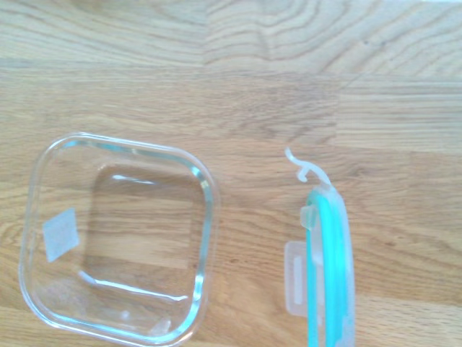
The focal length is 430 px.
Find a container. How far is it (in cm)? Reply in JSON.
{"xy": [116, 262], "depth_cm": 33.4}
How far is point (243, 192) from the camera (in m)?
0.317
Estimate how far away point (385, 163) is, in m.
0.298
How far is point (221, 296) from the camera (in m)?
0.320
